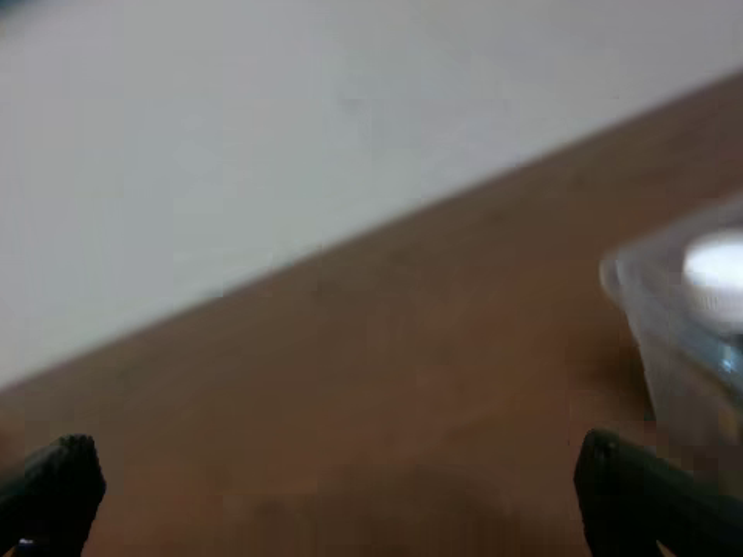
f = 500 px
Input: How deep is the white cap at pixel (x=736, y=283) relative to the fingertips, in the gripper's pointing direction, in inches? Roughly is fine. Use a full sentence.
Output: The approach-axis offset between the TCP and the white cap at pixel (x=736, y=283) is 3 inches.
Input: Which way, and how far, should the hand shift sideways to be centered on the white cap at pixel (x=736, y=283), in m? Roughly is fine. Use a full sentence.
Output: In the left-right direction, the white cap at pixel (x=736, y=283) is displaced from the claw by 0.14 metres right.
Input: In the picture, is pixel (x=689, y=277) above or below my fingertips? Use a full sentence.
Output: In the picture, pixel (x=689, y=277) is above the fingertips.
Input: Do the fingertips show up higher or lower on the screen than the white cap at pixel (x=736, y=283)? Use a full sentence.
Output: In the photo, the fingertips appear lower than the white cap at pixel (x=736, y=283).
